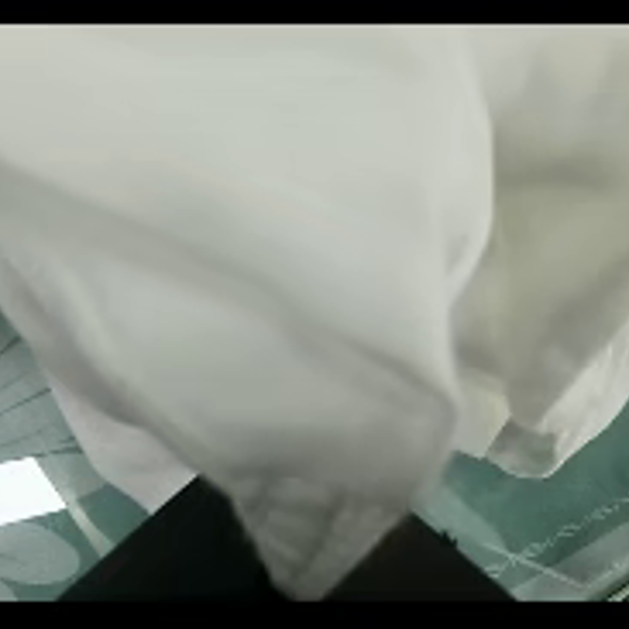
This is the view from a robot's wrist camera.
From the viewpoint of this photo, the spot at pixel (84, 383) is 0.180 m away.
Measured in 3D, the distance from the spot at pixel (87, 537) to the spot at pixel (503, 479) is 0.203 m.
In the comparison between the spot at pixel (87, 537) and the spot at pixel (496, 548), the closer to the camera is the spot at pixel (87, 537).
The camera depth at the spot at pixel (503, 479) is 0.353 m.
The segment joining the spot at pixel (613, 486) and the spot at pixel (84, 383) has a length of 0.346 m.
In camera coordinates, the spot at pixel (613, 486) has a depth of 0.444 m.
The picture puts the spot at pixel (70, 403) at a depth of 0.185 m.
